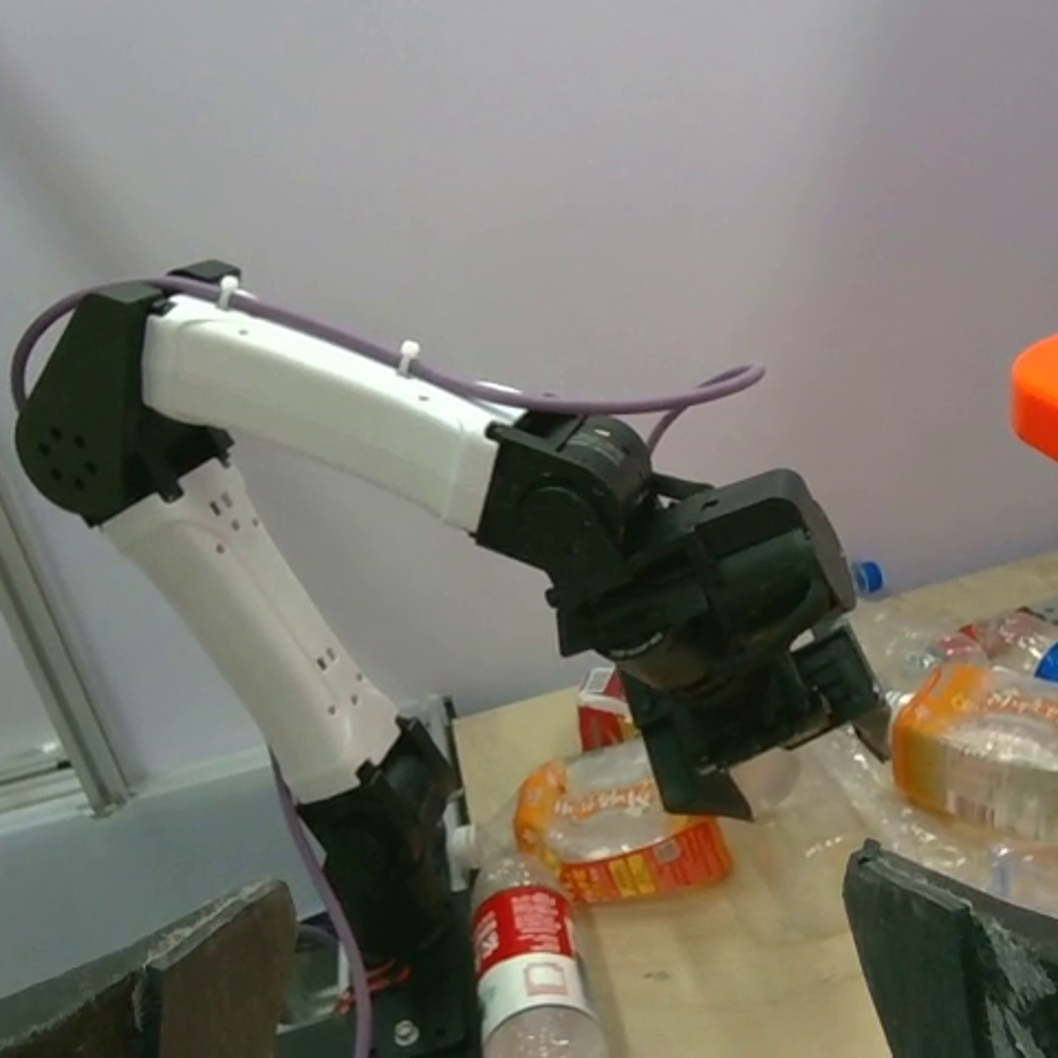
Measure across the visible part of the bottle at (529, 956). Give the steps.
Real size: about 5.4 cm
Opposite edges: (476, 962), (577, 951)
Apparent size = sqrt((577 - 476)^2 + (962 - 951)^2) = 102 px
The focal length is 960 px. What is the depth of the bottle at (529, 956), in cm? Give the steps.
Distance from the camera = focal length * real size / apparent size = 960 * 5.4 / 102 = 50.8 cm
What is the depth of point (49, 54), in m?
0.65
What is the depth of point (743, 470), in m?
0.90
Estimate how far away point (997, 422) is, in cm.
93.1
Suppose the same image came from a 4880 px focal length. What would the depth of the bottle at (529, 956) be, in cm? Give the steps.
Distance from the camera = focal length * real size / apparent size = 4880 * 5.4 / 102 = 258.4 cm
